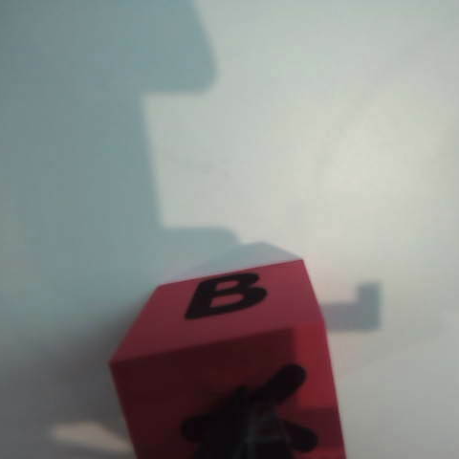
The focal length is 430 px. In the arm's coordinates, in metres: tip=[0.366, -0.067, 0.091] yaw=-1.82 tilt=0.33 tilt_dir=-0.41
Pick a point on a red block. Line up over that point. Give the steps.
Red block: at (210, 335)
Going straight down, the gripper lands at: (253, 380)
Gap right in the image ≈ -0.010 m
Gap up in the image ≈ 0.010 m
Image right, in the arm's axes = (cos(yaw), sin(yaw)) = (cos(-1.82), sin(-1.82)) = (-0.247, -0.969)
Image up, in the arm's axes = (-sin(yaw), cos(yaw)) = (0.969, -0.247)
Move = gap right × image right + gap up × image up = -0.010 × (-0.247, -0.969) + 0.010 × (0.969, -0.247) = (0.012, 0.007) m
New position = tip + move = (0.366, -0.067) + (0.012, 0.007) = (0.378, -0.060) m
Distance to move = √(0.012² + 0.007²) = 0.014 m
Lined up already (within 0.02 m)? 0.014 < 0.02, so yes
